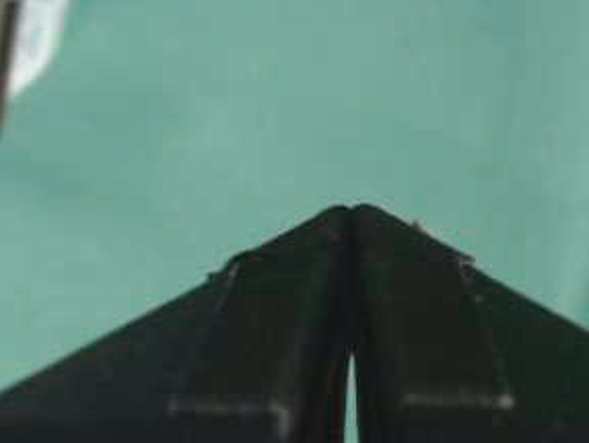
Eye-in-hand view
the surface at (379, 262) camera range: 12.6 cm
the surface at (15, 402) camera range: 9.2 cm
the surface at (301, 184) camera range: 44.6 cm
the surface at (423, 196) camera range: 44.1 cm
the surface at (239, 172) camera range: 44.8 cm
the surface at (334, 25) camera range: 42.4 cm
